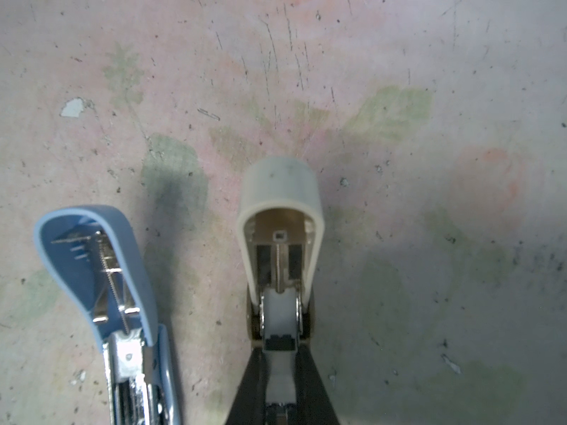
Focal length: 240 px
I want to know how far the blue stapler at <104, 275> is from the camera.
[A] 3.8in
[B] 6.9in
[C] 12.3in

A

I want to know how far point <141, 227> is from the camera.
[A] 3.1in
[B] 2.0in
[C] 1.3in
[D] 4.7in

D

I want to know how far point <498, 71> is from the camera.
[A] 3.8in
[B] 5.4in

B

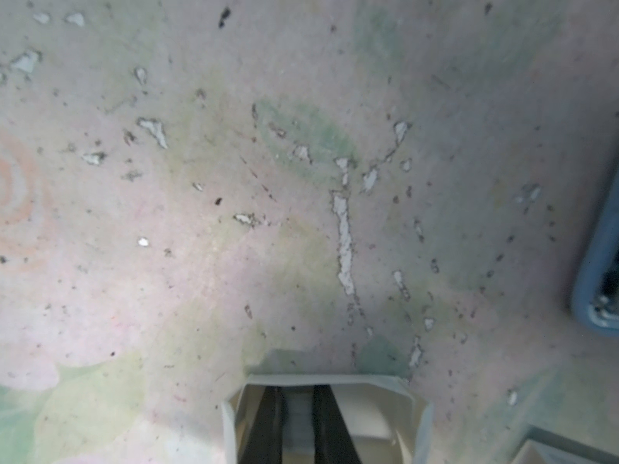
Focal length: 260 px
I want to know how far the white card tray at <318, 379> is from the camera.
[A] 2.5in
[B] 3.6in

B

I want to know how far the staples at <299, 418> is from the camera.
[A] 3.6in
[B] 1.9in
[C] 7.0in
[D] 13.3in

A

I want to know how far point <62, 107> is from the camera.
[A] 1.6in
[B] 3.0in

B

